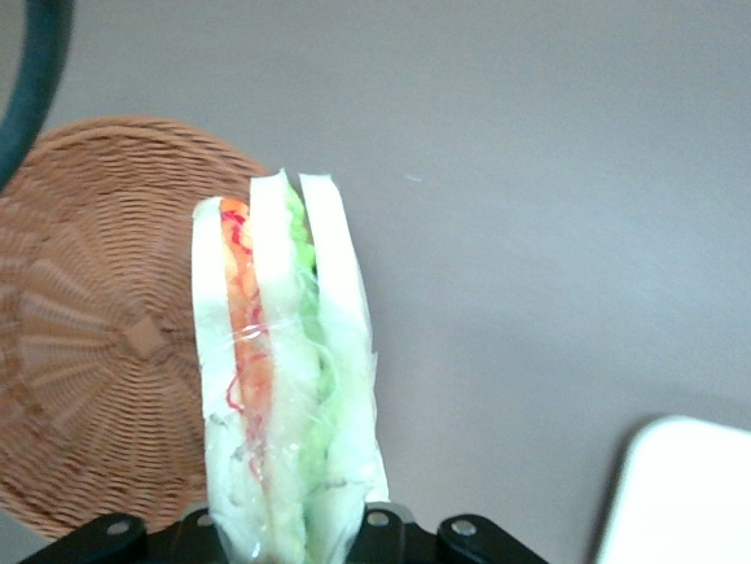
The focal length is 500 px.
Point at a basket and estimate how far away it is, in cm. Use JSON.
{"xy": [70, 350], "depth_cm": 37.8}
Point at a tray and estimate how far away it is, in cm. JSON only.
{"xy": [679, 520], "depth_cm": 34.6}
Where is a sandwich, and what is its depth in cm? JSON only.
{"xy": [284, 403], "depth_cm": 12.1}
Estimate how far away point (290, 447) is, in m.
0.115
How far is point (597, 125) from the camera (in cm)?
34.0
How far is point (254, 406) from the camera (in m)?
0.122
